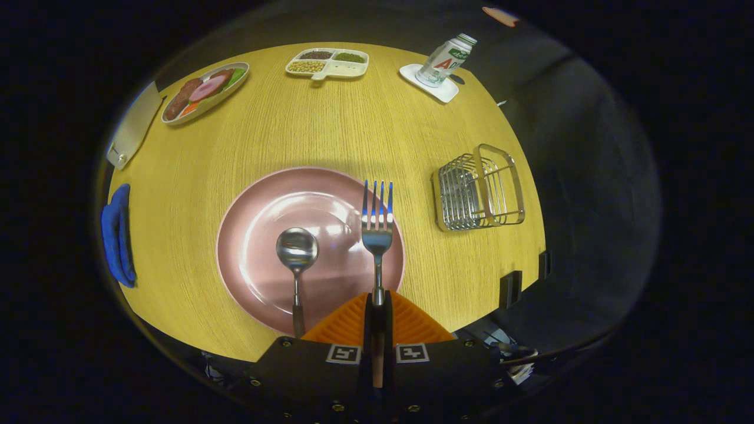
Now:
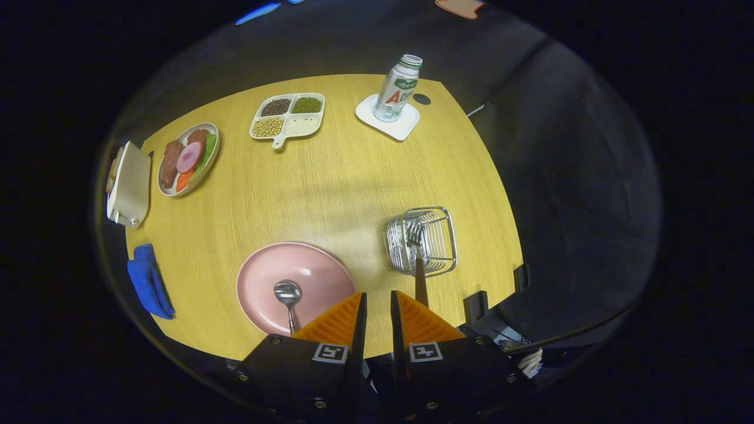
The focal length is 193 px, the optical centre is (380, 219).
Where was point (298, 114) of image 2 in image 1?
[341, 61]
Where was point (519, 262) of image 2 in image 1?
[543, 248]
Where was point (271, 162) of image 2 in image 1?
[304, 94]
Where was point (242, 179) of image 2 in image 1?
[264, 105]
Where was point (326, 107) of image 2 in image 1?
[370, 62]
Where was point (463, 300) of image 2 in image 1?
[500, 279]
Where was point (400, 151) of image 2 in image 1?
[443, 112]
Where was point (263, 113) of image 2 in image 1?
[302, 57]
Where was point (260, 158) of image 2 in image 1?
[291, 90]
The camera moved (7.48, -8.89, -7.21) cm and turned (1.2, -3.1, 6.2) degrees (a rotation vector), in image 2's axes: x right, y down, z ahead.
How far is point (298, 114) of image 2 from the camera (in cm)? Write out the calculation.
In image 1: (341, 61)
Lens distortion: too large to triangulate
Depth ≈ 33.2 cm
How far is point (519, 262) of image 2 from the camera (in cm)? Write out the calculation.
In image 1: (543, 248)
Lens distortion: too large to triangulate
Depth ≈ 41.7 cm
